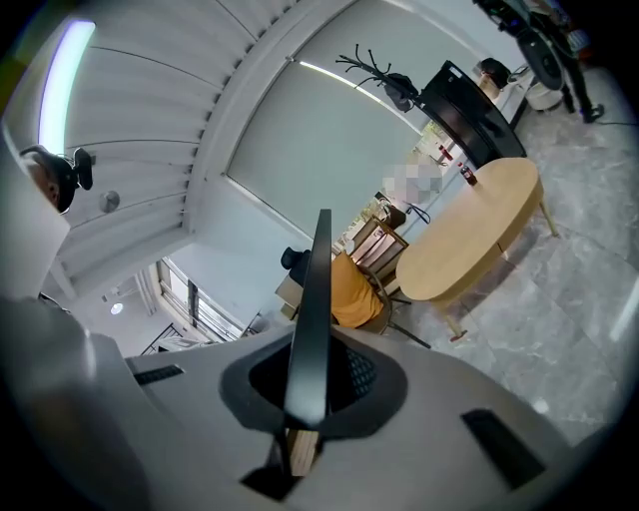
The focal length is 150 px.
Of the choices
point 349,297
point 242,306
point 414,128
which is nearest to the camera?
point 349,297

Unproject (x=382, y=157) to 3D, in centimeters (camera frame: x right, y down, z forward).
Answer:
(66.5, -101.1, 137.2)

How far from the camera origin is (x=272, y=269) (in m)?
2.03

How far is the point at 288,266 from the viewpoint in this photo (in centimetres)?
178.3

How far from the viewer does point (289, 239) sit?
5.841ft

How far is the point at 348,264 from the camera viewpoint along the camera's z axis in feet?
3.41

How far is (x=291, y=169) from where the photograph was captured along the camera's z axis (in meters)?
1.64

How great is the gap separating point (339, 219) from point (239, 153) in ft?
5.26

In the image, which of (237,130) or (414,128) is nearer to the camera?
(414,128)

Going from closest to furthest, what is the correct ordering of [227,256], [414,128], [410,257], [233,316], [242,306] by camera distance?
[410,257], [414,128], [227,256], [242,306], [233,316]

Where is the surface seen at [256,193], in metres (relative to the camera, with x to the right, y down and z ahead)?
(-0.848, -0.798, 1.853)

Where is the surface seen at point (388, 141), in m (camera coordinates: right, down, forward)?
(0.719, -1.165, 1.284)

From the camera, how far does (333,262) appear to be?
3.647ft

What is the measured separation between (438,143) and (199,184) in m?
2.97

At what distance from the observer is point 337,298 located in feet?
3.45

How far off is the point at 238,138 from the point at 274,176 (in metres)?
0.75

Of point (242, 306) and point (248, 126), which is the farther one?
point (242, 306)

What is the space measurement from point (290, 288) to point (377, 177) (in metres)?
1.78

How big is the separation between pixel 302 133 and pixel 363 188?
93.8 centimetres

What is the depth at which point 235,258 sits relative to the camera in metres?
2.12

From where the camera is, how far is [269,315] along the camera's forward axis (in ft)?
8.11

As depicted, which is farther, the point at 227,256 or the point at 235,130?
the point at 227,256

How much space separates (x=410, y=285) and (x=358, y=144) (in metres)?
1.48
